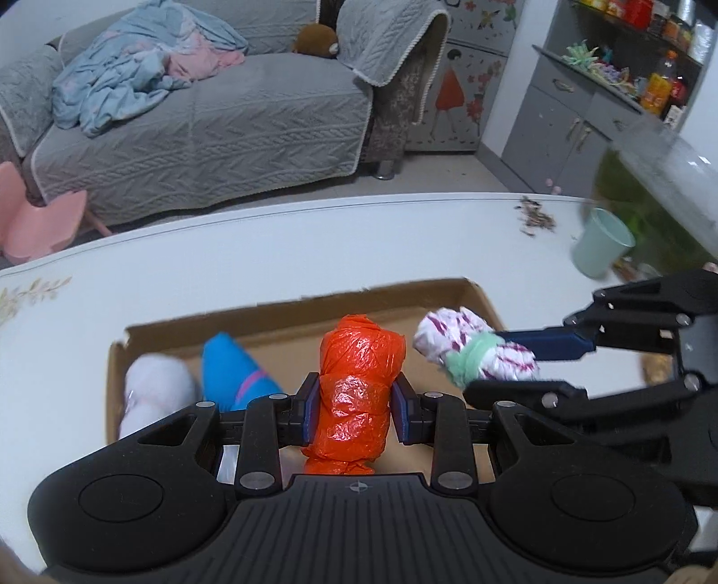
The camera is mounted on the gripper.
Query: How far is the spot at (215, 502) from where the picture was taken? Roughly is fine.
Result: 5cm
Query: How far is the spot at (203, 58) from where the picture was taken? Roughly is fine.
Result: 77cm
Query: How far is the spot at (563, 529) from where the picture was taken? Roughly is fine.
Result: 4cm
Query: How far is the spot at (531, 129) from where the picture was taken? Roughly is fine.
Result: 113cm
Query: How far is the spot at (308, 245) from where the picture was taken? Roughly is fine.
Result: 36cm
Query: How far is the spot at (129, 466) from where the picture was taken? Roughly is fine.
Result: 5cm
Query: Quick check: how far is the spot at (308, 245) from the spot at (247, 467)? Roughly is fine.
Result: 31cm
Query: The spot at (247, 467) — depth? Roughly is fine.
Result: 6cm
